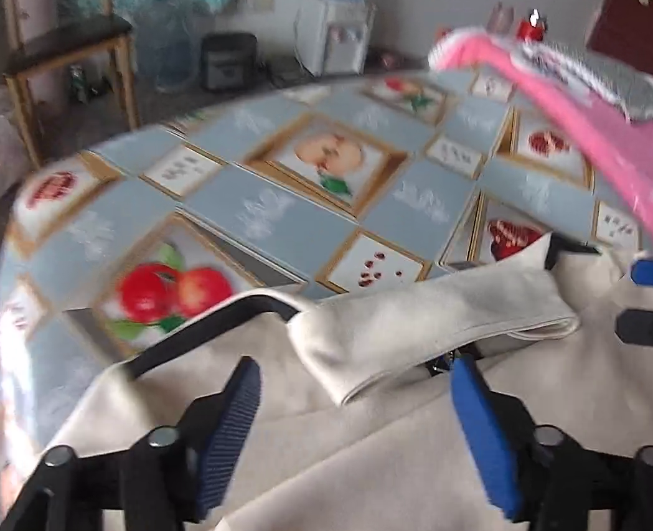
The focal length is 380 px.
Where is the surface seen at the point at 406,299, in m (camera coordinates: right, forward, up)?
(0.047, 0.222, -0.020)

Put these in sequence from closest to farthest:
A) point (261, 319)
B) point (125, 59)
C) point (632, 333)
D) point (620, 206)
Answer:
1. point (632, 333)
2. point (261, 319)
3. point (620, 206)
4. point (125, 59)

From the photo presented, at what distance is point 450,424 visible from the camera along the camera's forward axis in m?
0.194

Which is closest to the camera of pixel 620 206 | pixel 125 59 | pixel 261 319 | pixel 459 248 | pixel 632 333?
pixel 632 333

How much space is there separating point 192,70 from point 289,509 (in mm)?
1687

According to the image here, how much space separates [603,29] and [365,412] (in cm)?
329.9

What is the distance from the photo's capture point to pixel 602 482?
0.183 ft

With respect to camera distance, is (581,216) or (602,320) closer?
(602,320)

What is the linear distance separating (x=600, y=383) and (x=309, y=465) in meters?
0.208

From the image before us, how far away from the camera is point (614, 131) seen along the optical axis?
0.500 m

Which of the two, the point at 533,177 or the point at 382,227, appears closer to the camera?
the point at 382,227

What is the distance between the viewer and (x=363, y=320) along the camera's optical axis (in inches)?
8.38

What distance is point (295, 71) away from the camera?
1634 mm

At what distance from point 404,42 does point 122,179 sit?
6.550 ft

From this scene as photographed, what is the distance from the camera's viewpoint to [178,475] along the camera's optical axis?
6.8 cm

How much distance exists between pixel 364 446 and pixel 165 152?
12.98 inches

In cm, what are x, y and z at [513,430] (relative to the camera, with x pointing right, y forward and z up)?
(4.3, 7.5, -3.9)

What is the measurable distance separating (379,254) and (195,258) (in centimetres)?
14.1

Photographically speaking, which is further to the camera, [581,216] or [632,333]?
[581,216]

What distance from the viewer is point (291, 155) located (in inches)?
14.58

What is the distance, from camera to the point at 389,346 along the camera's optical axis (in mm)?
205

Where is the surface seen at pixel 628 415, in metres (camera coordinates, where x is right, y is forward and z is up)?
(0.216, 0.197, -0.110)

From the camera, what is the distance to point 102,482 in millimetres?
66
